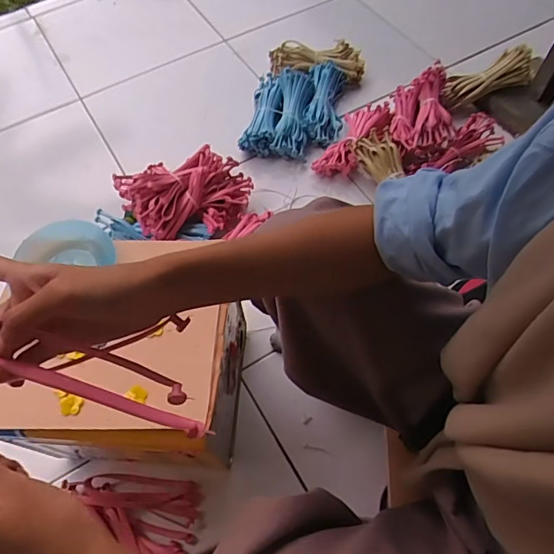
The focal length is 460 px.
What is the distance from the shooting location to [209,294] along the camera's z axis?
1.112 ft

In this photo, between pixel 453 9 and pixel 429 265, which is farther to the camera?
pixel 453 9

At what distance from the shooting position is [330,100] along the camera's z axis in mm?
987

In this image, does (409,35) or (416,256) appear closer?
(416,256)

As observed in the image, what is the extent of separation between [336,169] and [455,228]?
621 millimetres

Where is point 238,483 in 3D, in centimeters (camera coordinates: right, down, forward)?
(-5.5, 30.1, 67.0)

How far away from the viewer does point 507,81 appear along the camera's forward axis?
937mm

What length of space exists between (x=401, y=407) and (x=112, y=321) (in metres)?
0.327

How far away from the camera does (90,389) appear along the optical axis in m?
0.288

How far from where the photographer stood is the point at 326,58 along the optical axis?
3.388 feet

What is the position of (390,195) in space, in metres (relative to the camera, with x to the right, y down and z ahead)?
(0.088, -0.063, 0.355)

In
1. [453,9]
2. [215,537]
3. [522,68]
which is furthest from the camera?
[453,9]

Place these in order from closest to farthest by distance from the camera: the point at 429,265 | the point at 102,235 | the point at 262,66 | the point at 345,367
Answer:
the point at 429,265
the point at 345,367
the point at 102,235
the point at 262,66

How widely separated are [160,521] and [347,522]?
0.340 m

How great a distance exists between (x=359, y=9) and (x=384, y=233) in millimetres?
1102

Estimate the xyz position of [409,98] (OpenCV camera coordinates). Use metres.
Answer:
(0.270, -0.363, 0.933)

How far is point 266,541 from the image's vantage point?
0.348m

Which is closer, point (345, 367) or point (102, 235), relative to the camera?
point (345, 367)

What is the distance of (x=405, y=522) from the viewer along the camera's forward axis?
0.432 m

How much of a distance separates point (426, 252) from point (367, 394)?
22.0 cm

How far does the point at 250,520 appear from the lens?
1.225ft

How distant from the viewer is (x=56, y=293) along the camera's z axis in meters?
0.270

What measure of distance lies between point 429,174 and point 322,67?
2.458 feet
